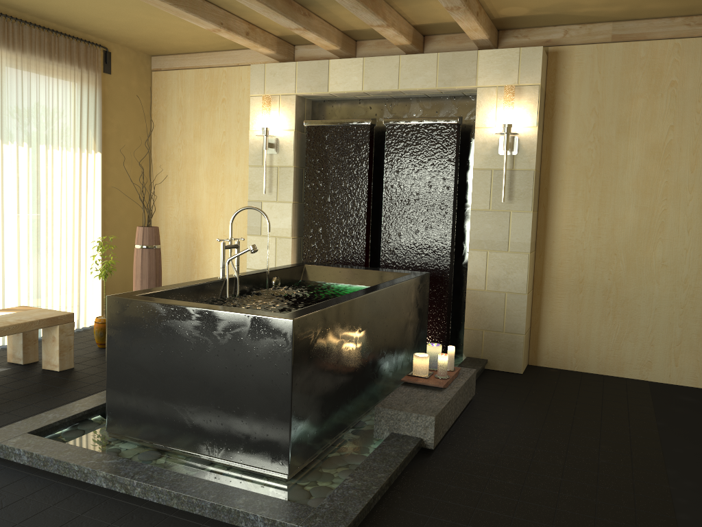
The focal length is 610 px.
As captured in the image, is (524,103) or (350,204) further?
(350,204)

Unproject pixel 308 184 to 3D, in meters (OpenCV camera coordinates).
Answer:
(-0.37, -0.60, 5.24)

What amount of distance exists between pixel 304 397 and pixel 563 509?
1.21 meters

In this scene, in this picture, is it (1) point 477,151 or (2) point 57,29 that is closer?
(1) point 477,151

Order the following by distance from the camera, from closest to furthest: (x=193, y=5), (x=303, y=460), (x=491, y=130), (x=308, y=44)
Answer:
(x=303, y=460), (x=193, y=5), (x=491, y=130), (x=308, y=44)

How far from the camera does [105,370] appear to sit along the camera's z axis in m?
4.32

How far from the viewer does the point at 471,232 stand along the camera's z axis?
15.4 feet

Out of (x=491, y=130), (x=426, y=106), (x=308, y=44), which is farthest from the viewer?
(x=308, y=44)

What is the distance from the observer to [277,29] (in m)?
5.07

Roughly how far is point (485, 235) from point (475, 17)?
1563mm

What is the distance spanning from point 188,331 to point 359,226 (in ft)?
8.04

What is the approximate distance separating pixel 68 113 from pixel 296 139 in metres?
1.98

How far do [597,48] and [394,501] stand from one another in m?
3.65

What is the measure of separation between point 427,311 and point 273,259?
5.11ft

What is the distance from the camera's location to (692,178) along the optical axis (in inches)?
172

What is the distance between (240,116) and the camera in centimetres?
582

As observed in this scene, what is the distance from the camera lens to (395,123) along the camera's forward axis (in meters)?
4.89

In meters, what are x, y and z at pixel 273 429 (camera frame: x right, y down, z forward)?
(-0.34, 0.78, 2.71)

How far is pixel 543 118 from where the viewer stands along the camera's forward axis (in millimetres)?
4749

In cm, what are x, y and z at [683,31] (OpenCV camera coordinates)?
(236, -158, 432)

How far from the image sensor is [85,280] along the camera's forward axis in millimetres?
5561

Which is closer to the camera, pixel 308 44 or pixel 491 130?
pixel 491 130

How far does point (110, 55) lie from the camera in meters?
5.69
